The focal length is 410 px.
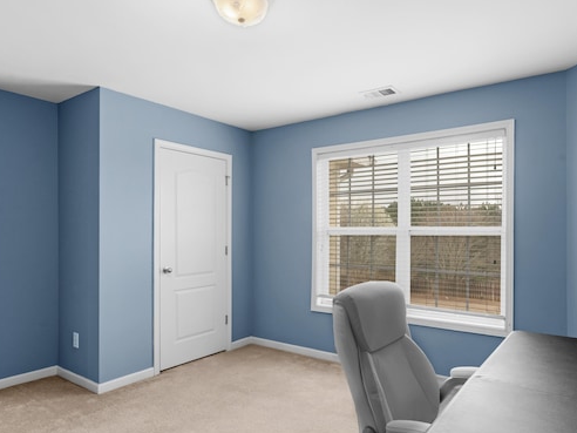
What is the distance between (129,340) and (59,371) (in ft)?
2.70

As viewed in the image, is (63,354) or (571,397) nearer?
(571,397)

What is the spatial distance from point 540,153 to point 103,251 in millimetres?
3577

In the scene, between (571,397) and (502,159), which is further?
(502,159)

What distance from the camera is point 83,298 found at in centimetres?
366

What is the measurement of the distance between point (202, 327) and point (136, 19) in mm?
2941

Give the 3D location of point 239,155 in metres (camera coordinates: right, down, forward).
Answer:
(-0.55, -0.69, 4.83)

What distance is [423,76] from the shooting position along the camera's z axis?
3.22m

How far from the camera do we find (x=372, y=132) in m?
4.03

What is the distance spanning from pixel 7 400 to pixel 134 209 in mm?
1787

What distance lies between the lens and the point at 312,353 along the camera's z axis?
170 inches

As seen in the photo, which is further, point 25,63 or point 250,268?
point 250,268

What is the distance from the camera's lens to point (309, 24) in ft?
8.05

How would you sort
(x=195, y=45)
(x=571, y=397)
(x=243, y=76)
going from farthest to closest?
1. (x=243, y=76)
2. (x=195, y=45)
3. (x=571, y=397)

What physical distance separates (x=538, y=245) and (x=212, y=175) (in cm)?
314

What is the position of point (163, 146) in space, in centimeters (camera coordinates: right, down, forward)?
(-117, -65, 402)

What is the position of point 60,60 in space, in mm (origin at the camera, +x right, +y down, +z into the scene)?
(-1585, -1081, 3066)

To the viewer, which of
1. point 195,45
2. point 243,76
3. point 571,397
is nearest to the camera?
point 571,397

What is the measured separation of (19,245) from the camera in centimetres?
374

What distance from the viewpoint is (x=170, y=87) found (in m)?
3.58

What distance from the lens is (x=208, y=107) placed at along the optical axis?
161 inches

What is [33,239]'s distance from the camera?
3.83 m

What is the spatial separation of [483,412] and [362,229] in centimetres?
305
